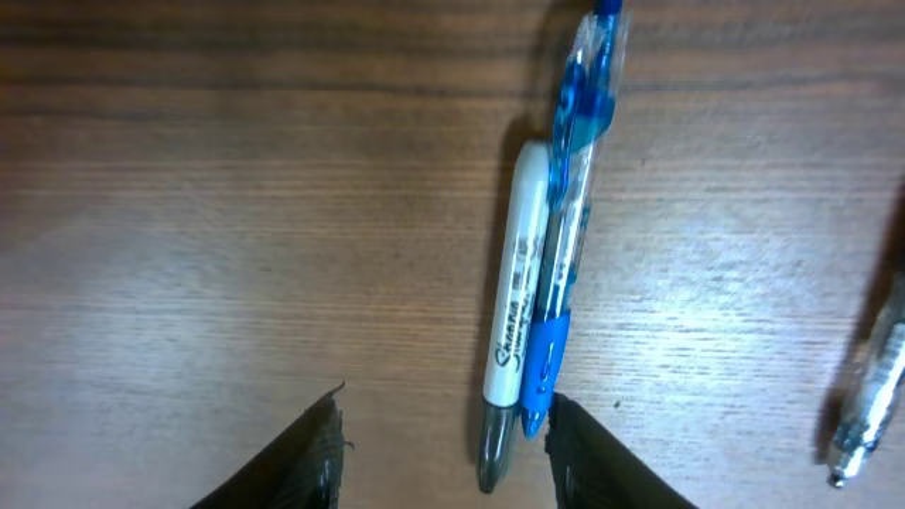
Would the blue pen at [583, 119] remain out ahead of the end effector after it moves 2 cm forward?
Yes.
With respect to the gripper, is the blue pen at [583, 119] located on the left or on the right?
Right.
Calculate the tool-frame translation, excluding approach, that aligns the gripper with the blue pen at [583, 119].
Right 3.3 cm; up 5.4 cm.
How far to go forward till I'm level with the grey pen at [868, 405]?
4.1 cm.
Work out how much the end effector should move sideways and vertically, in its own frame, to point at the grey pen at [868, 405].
Right 13.4 cm; down 3.3 cm.
